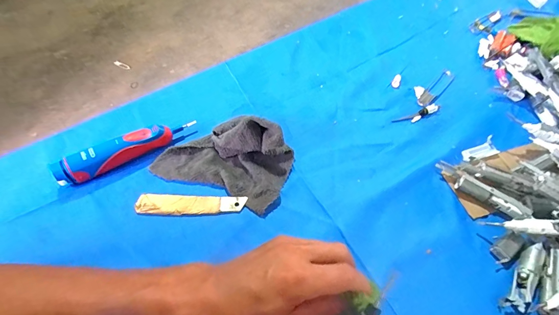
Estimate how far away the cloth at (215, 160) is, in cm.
37.0
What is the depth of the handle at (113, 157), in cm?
37.5
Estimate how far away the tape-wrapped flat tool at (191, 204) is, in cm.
35.8
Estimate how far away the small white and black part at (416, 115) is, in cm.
44.8
